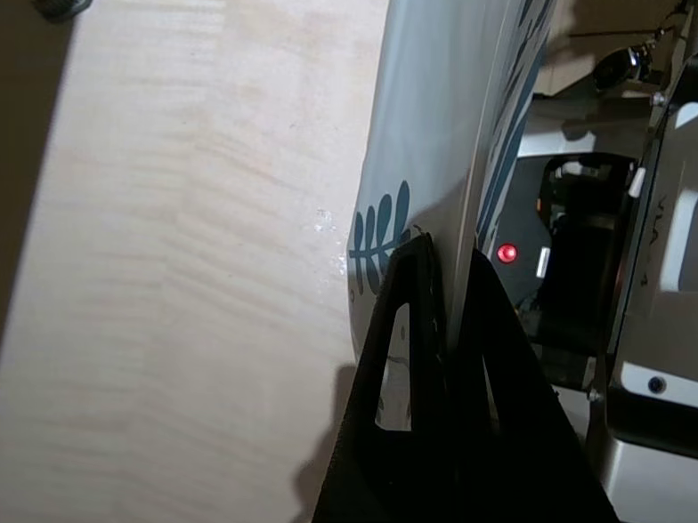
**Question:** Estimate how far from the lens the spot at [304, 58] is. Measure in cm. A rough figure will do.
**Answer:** The spot at [304, 58] sits about 30 cm away.

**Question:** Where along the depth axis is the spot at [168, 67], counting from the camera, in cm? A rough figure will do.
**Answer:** Roughly 31 cm from the viewpoint.

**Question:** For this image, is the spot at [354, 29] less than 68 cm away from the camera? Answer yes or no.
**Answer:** yes

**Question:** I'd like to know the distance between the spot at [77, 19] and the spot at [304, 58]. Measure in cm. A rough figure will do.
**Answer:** I get 12 cm.

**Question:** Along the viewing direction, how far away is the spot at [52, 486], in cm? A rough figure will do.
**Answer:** The camera is 31 cm from the spot at [52, 486].

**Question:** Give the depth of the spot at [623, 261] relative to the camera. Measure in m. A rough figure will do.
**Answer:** The depth is 0.40 m.

